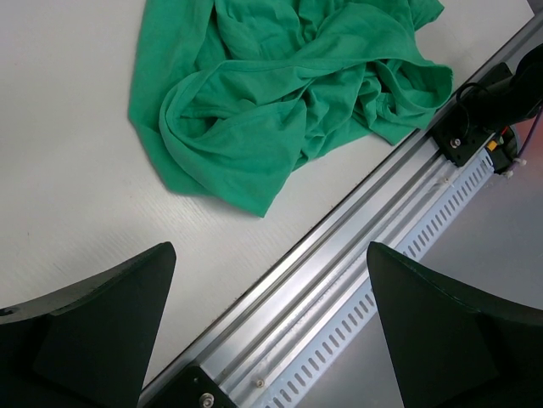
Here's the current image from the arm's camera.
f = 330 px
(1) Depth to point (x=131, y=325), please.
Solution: 10.6 cm.
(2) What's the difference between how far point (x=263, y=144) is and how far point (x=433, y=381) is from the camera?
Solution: 22.0 cm.
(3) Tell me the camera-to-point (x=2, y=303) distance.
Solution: 27.5 cm.
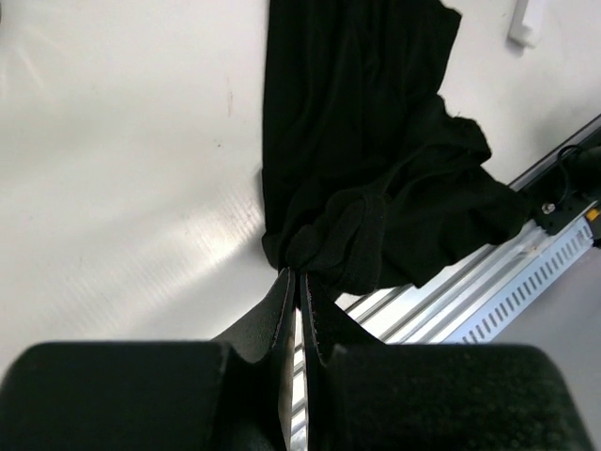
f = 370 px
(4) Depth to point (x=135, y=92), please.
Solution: 33.0 cm.
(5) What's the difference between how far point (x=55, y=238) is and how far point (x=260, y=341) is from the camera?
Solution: 22.6 cm.
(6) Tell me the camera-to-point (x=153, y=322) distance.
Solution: 31.8 cm.
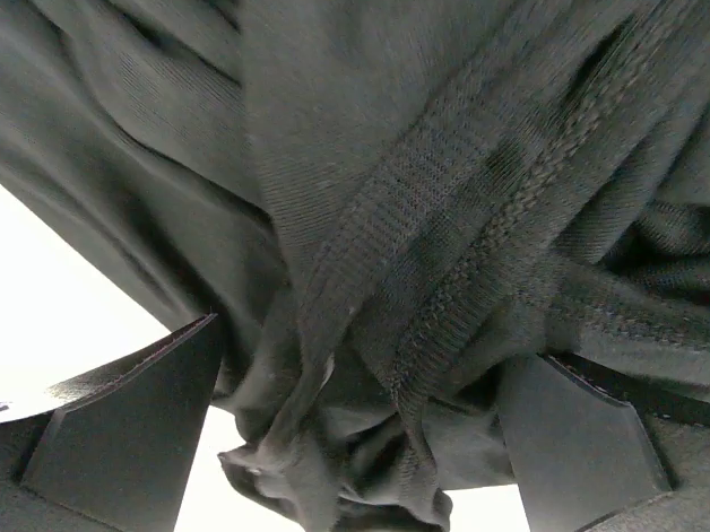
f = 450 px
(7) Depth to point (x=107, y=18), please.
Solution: 10.6 cm.
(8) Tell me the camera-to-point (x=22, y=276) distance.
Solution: 23.1 cm.
